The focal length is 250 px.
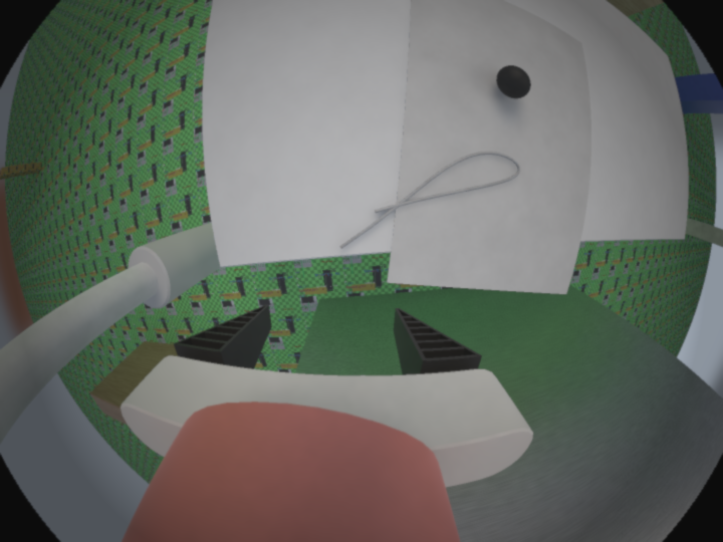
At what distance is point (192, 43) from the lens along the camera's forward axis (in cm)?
58.0

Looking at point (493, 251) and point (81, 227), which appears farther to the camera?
point (81, 227)

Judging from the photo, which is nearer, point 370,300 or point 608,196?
point 608,196

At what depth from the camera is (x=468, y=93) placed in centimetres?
20.7

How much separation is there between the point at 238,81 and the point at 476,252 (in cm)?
33.4

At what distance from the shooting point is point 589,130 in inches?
8.17

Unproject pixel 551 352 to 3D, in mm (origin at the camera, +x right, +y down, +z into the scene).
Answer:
(481, 207, 486)

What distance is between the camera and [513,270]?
27.2 cm

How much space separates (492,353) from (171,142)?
1.337m

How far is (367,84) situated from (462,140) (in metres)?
0.115

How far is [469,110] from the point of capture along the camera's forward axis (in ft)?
0.703

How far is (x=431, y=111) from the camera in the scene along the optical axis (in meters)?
0.216

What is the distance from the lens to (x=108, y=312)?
0.536ft

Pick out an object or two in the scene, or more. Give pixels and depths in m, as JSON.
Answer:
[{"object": "ball", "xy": [513, 81], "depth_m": 0.171}]

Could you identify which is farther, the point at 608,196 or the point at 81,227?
the point at 81,227

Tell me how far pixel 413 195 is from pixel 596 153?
0.300 metres

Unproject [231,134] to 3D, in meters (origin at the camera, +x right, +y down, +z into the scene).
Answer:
(-0.142, -0.149, 0.222)

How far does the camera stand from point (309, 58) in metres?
0.197
